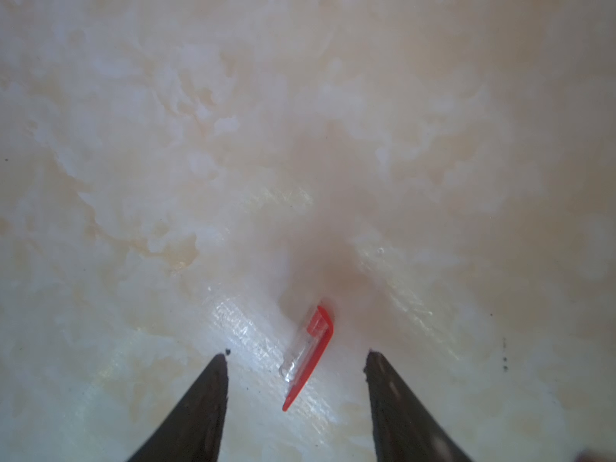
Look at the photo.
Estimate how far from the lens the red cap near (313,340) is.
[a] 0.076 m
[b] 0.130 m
[b] 0.130 m
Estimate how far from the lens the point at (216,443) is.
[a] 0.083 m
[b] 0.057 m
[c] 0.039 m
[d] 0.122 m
[a] 0.083 m
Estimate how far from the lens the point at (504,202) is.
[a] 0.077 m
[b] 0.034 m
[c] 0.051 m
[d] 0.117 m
[d] 0.117 m
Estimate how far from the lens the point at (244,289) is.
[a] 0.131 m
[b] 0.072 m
[a] 0.131 m
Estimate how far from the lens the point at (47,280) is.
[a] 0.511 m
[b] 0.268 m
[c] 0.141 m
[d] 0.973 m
[c] 0.141 m
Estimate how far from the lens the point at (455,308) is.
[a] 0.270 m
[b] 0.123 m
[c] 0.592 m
[b] 0.123 m
